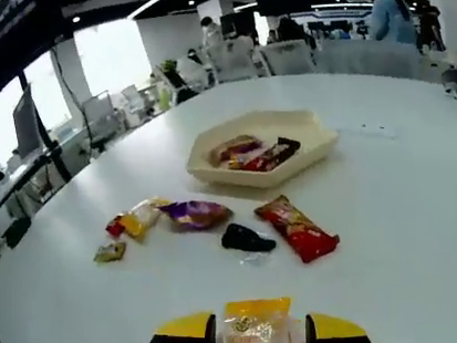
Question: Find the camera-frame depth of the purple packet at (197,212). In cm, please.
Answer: That's 22.7 centimeters.

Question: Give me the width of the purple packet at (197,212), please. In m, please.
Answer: 0.030 meters

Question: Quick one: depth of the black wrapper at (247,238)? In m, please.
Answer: Somewhere near 0.207 meters.

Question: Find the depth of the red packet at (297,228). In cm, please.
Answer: 19.7 centimeters.

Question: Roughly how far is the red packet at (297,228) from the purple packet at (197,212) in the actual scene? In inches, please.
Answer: Close to 3.9 inches.

